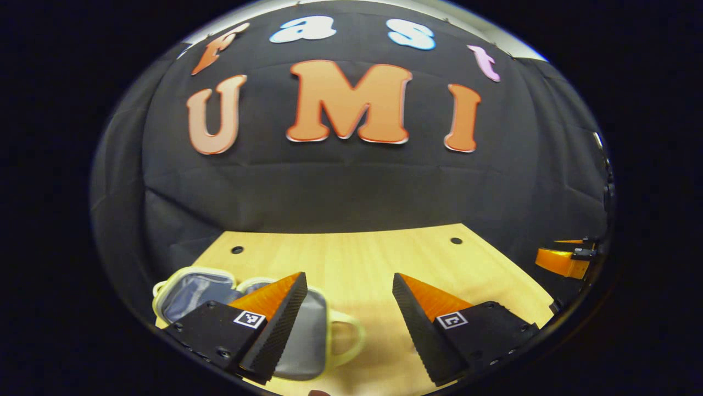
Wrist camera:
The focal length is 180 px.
Looking through the camera, the spot at <483, 230> is about 791 millimetres away.
The camera sees the spot at <375, 241> at a depth of 662 millimetres.
The camera sees the spot at <340, 181> at a depth of 604 millimetres.
In the real scene, the spot at <375, 241> and the spot at <340, 181> are separated by 294 millimetres, point to point.
Measured point to point, the spot at <370, 122> and the spot at <365, 91> are 113 millimetres apart.
